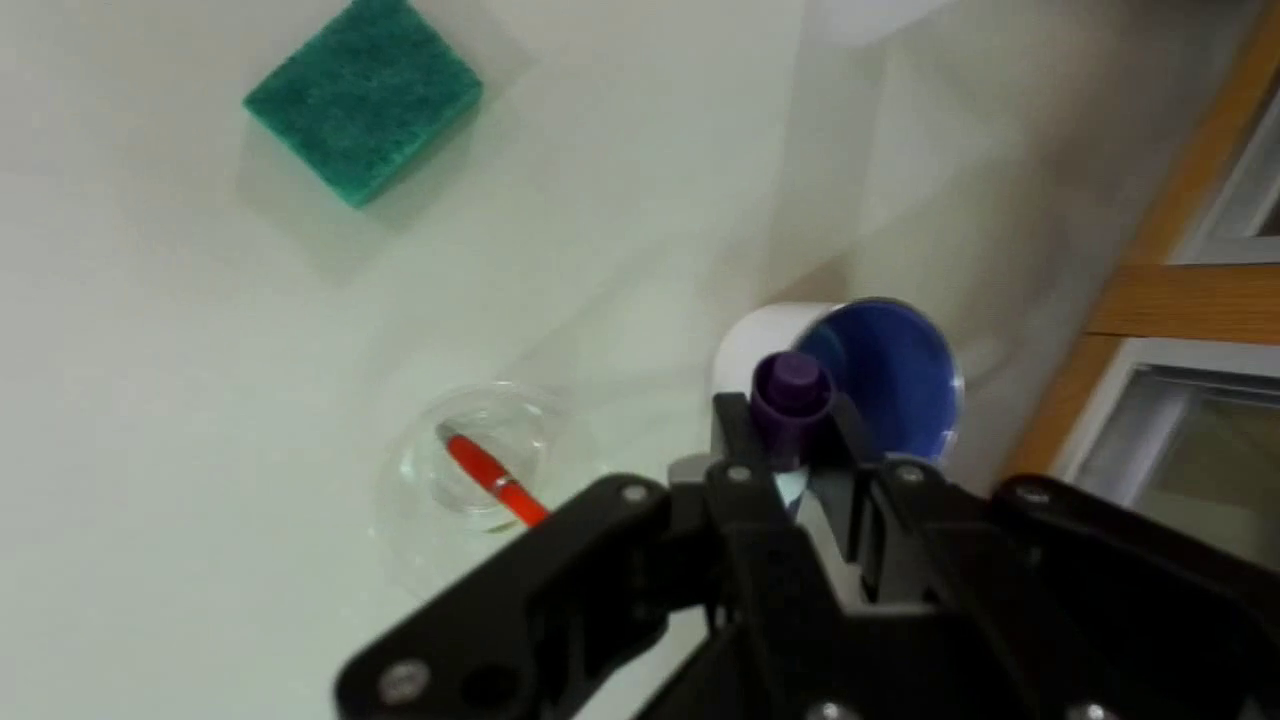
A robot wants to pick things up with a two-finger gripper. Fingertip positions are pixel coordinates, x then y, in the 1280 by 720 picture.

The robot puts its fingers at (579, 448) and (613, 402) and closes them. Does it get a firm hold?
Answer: No

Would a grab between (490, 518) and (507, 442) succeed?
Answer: Yes

